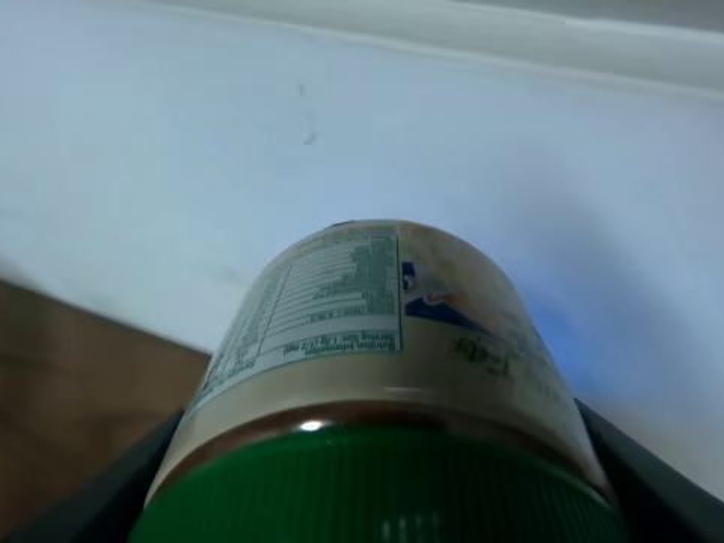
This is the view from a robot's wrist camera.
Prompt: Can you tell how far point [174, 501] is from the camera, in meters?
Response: 0.062 m.

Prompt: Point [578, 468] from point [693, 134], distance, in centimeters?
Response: 19.9 cm.

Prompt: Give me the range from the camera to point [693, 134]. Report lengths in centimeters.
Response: 20.5 cm.

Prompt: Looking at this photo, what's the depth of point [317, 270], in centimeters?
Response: 8.8 cm.

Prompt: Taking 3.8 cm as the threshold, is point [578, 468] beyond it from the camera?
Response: Yes.

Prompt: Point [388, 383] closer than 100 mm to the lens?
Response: Yes.

